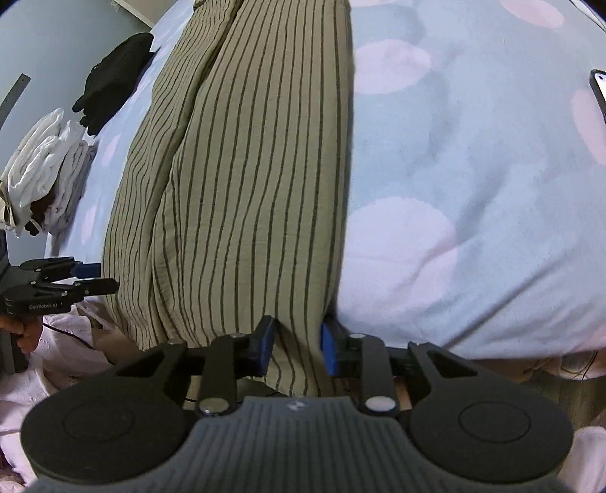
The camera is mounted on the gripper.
Which of the point at <196, 361> and the point at <397, 286> is at the greater distance from the camera? Answer: point at <397, 286>
How much distance separates the camera from the bed at <474, 190>? Use centimetres. Round it. Number only. Answer: 13
In this picture, how far from the camera is the point at <285, 103>? Use centimetres. Round it. Number only. Answer: 19
